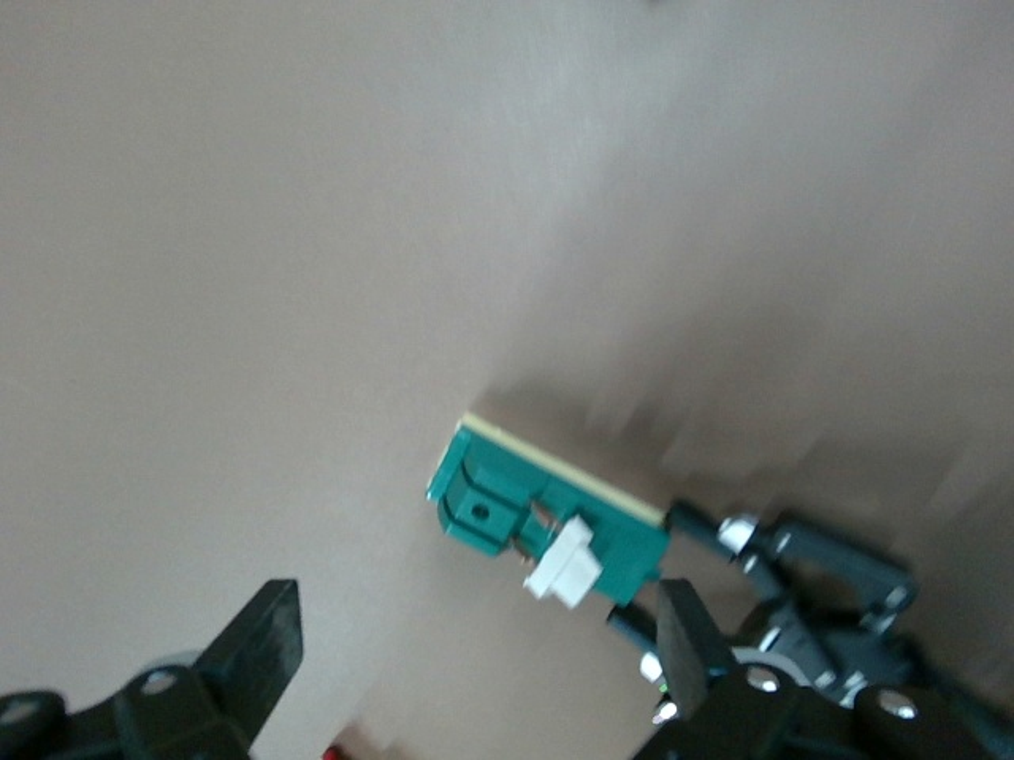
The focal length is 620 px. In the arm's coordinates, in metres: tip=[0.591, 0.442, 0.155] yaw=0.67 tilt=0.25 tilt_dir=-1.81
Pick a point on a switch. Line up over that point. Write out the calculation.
Switch: at (547, 513)
Spot straight below the gripper: (547, 417)
Error right in the picture ≈ 0.005 m
Error up in the picture ≈ -0.036 m
Picture right, in the arm's axes = (cos(yaw), sin(yaw)) = (cos(0.67), sin(0.67)) = (0.784, 0.621)
Picture up, in the arm's axes = (-sin(yaw), cos(yaw)) = (-0.621, 0.784)
Move = error right * picture right + error up * picture up = 0.005 * (0.784, 0.621) + (-0.036) * (-0.621, 0.784) = (0.026, -0.025) m
New position = tip + move = (0.591, 0.442) + (0.026, -0.025) = (0.617, 0.417) m
Distance to move = sqrt(0.026^2 + (-0.025)^2) = 0.036 m
Already lined up (within 0.02 m)? 0.036 >= 0.02, so no
